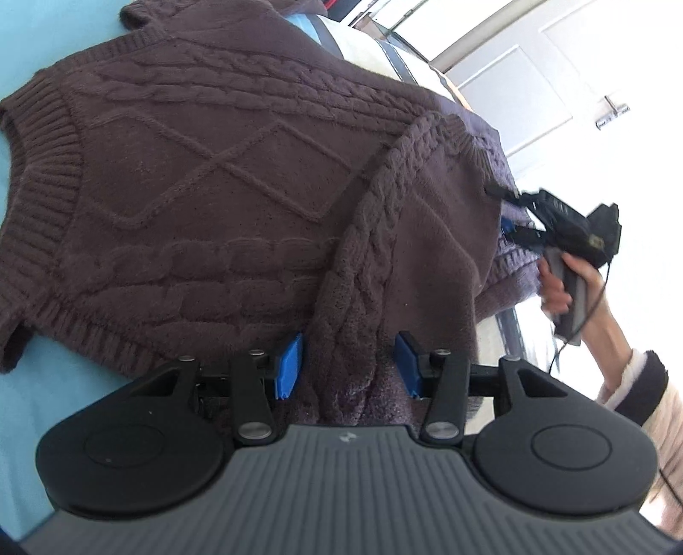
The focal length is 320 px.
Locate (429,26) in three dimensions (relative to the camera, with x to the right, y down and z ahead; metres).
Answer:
(0.739, -2.175, 2.121)

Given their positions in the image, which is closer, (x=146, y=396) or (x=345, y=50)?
(x=146, y=396)

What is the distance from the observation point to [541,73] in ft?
4.178

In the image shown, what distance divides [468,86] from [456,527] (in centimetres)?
211.3

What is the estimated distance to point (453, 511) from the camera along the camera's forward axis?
0.138 ft

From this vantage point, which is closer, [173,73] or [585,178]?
[173,73]

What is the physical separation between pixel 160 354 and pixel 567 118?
6.243 ft

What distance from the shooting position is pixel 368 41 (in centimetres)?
46.1

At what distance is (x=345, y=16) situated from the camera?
0.926 metres

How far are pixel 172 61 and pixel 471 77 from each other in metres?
1.995

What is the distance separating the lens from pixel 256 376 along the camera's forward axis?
87 mm

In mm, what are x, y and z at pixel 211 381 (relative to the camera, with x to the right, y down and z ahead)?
(-41, 33, 86)

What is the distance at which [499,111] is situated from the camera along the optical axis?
59.54 inches

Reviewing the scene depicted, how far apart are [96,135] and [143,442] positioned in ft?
0.492

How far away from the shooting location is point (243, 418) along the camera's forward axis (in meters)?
0.067

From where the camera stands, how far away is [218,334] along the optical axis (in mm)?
130

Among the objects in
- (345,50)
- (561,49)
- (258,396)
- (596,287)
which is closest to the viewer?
(258,396)

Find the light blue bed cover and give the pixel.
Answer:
(38, 51)
